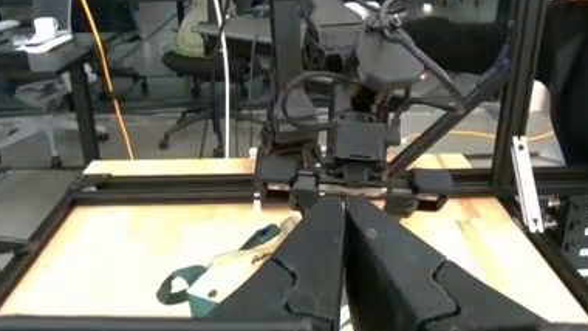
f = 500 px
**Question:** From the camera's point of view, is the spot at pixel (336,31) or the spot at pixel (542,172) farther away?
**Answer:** spot at pixel (542,172)

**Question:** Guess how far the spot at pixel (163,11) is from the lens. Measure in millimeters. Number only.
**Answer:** 3445

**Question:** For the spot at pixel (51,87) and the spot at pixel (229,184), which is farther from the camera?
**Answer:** spot at pixel (51,87)

